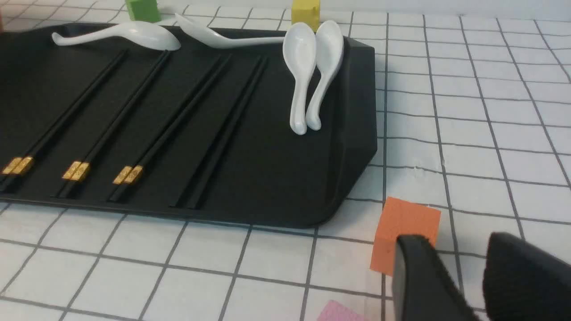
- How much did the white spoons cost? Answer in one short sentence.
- I can't tell from the photo what the white spoons cost.
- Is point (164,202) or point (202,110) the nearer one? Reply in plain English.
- Point (164,202), it seems.
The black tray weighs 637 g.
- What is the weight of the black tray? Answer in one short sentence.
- The black tray weighs 637 g.
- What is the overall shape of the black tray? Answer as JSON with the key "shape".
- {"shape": "rectangle"}
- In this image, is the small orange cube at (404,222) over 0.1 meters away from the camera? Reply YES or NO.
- YES
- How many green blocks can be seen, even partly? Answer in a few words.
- One green block.
